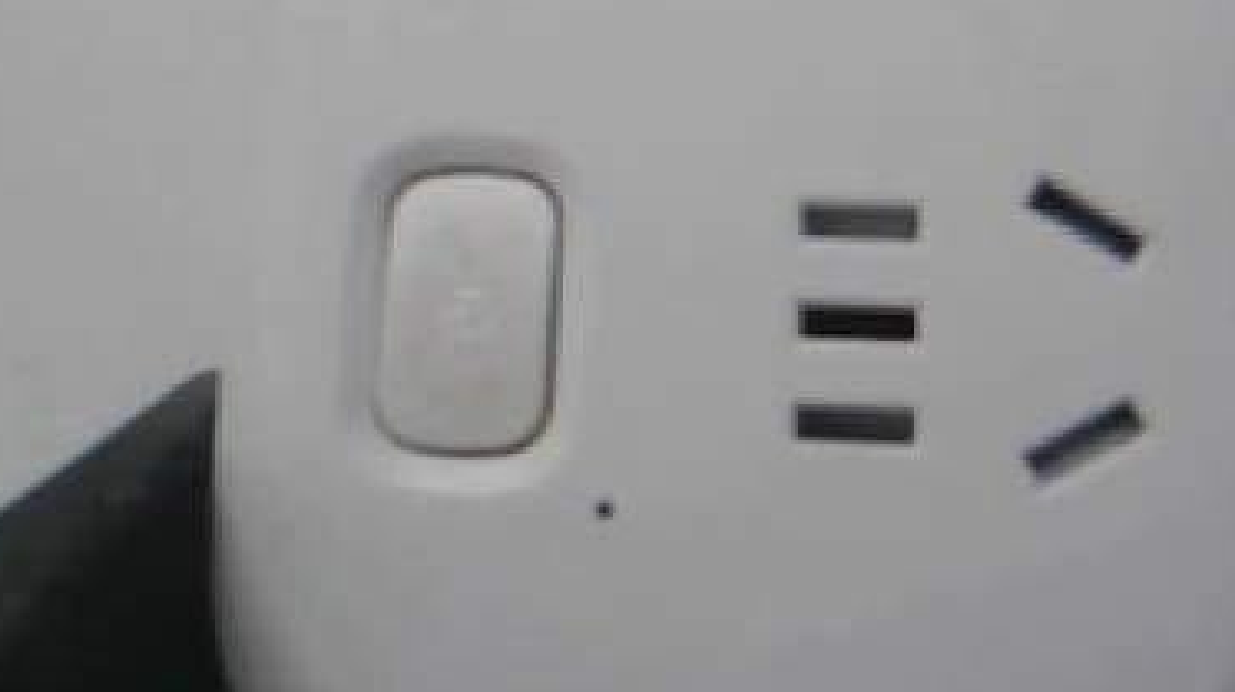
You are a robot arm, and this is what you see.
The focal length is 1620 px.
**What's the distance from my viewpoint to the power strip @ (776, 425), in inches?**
3.8 inches

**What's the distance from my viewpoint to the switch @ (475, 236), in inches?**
3.9 inches

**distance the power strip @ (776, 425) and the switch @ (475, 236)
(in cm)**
2.2 centimeters

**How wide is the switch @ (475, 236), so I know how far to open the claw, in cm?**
1.0 centimeters

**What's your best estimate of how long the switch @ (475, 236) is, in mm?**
17 millimeters

